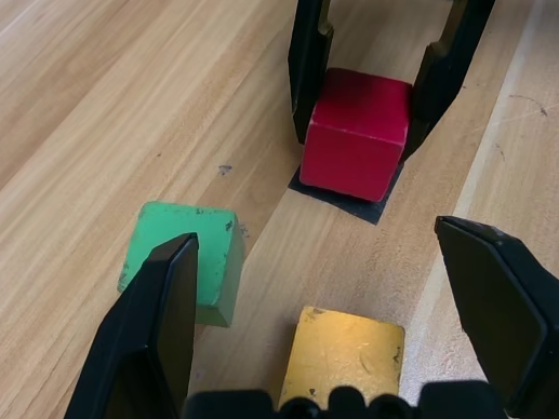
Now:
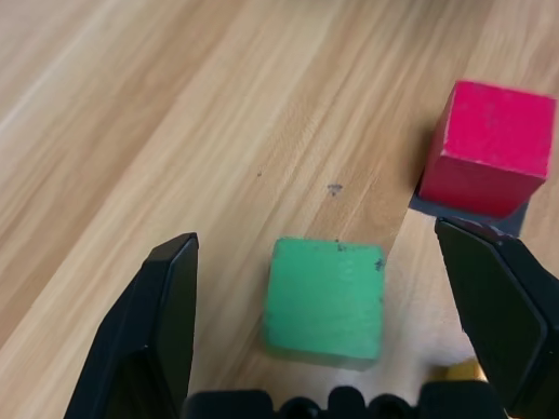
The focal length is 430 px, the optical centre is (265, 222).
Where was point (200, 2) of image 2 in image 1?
[128, 0]
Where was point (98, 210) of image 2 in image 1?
[9, 180]
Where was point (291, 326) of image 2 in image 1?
hidden
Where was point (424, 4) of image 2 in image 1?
hidden
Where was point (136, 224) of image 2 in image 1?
[42, 193]
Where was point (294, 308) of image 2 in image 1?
hidden
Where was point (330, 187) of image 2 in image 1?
[221, 167]
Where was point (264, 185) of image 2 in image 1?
[162, 163]
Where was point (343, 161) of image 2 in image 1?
[236, 145]
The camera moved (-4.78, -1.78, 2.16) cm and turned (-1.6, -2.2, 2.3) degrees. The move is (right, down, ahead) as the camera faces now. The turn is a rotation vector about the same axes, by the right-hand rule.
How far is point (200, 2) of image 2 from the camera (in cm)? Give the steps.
In image 1: (128, 0)
Lens distortion: small
With the camera's turn undone = (128, 0) rotated by (1.6, 2.2, -2.3) degrees = (135, -7)
Disparity in x = 135 - 200 = -65 px
Pixels from centre = 135 - 265 = -130 px
Depth = (focal length * move right - pixels from centre * move ahead) / disparity = (430 * (-4.78) - (-130) * 2.16) / (-65) = (-2055.4 - (-280.8)) / (-65) = -1774.6 / (-65) = 27.3 cm
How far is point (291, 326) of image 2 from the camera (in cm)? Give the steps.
In image 1: hidden, so can't triangulate
Estimated depth ~ 14.8 cm
